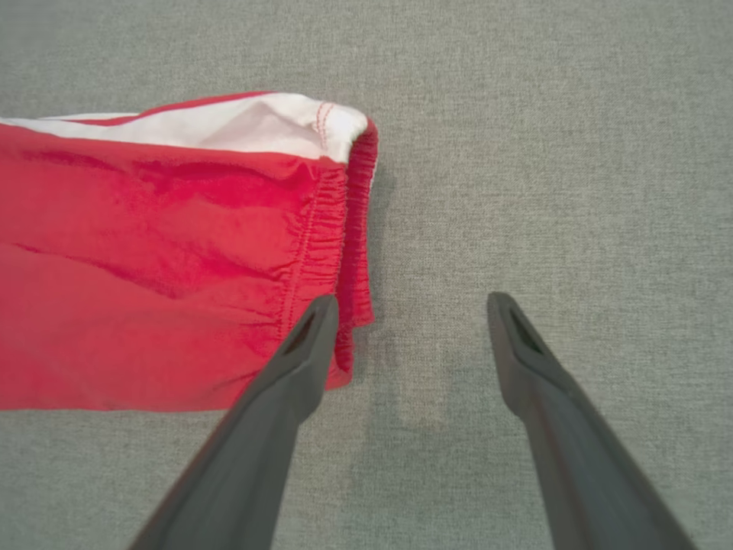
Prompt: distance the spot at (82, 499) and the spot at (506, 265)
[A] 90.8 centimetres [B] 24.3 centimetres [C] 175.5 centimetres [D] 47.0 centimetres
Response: B

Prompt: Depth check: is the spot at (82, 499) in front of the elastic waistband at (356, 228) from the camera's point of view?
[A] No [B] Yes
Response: A

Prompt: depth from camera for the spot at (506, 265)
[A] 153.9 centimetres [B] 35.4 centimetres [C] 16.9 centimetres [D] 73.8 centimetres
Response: C

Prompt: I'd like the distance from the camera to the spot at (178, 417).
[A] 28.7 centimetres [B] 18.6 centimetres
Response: B

